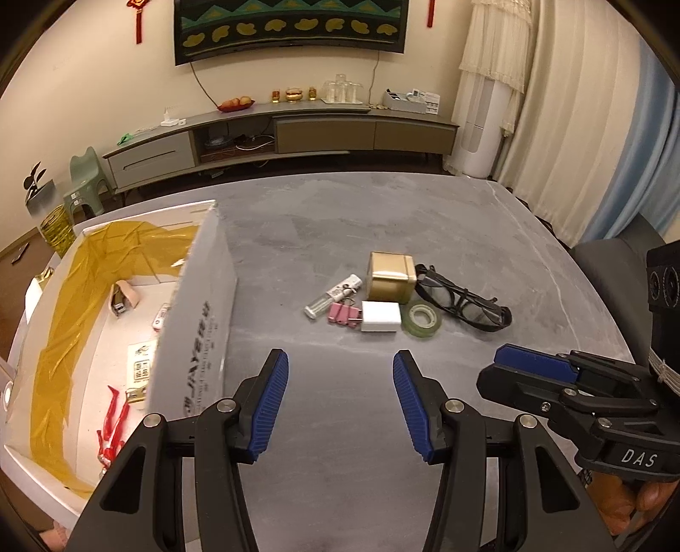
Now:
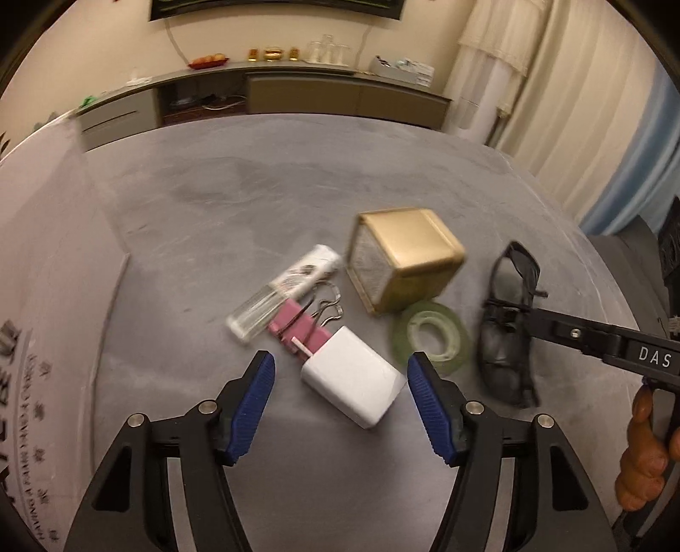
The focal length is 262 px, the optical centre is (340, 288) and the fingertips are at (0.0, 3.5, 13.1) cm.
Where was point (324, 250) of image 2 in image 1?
[353, 277]
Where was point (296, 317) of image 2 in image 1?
[341, 308]
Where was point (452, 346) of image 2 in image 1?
[433, 321]
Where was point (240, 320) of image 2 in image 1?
[311, 308]
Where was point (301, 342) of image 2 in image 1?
[345, 321]
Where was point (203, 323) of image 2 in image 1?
[291, 310]
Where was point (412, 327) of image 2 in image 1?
[411, 313]
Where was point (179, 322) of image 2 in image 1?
[277, 310]
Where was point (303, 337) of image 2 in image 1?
[344, 316]
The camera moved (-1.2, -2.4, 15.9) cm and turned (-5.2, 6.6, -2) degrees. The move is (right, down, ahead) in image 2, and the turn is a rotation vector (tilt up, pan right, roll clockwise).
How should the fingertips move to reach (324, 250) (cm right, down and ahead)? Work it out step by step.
Same point in image 1: (353, 277)
Lens distortion: small
Corrected for the turn = (353, 277) rotated by (5.2, -6.6, 2) degrees = (324, 253)
Disparity in y = 253 − 250 = 3 px, too small to triangulate
Depth by eye ≈ 16.7 cm
Right of the camera = (x − centre x) × depth ÷ focal length = (324 − 340) × 16.7 ÷ 262 = -1.0 cm
Down from the camera = (y − centre y) × depth ÷ focal length = (250 − 288) × 16.7 ÷ 262 = -2.4 cm
From the fingertips = (right, down, depth) − fingertips = (-1.0, -2.4, 16.7) − (0.0, 3.5, 13.1) = (-1.0, -5.9, 3.6) cm
Between the fingers? no
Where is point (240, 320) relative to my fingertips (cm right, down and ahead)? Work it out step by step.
Same point in image 1: (311, 308)
Lens distortion: too large to triangulate
Depth by eye ≈ 13.5 cm
Right of the camera ≈ -5.4 cm
Down from the camera ≈ 1.8 cm
From the fingertips = (right, down, depth) − fingertips = (-5.4, 1.8, 13.5) − (0.0, 3.5, 13.1) = (-5.4, -1.7, 0.4) cm
Between the fingers? no
